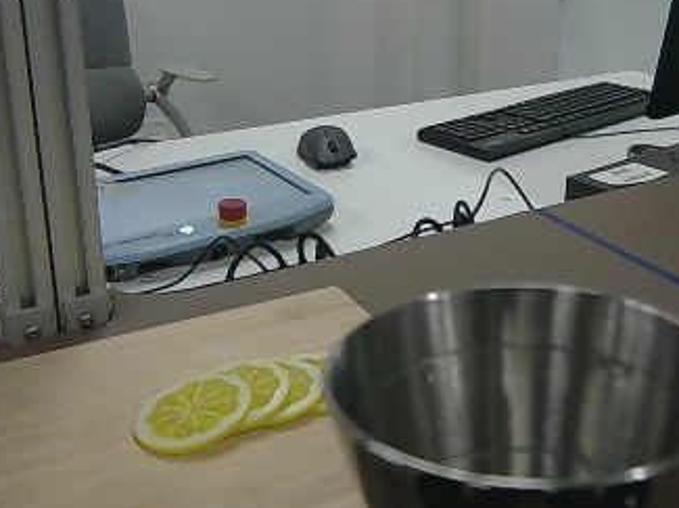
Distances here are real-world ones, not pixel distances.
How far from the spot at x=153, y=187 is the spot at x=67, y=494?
68.5 cm
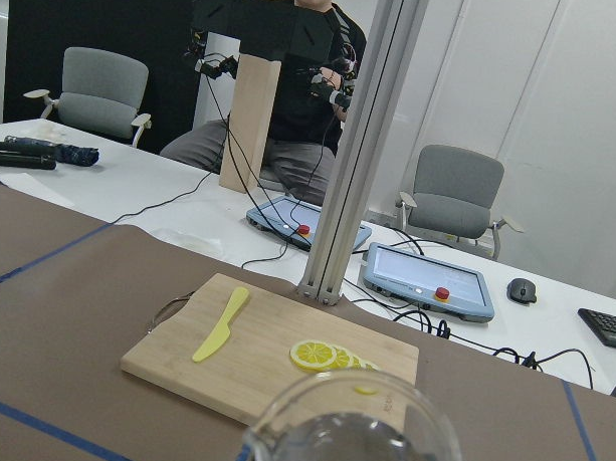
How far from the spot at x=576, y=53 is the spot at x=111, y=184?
216.3 cm
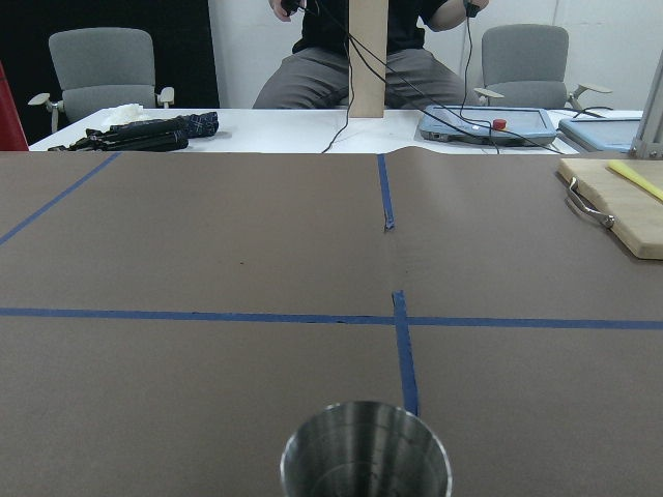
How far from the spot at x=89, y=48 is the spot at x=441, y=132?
181.2 cm
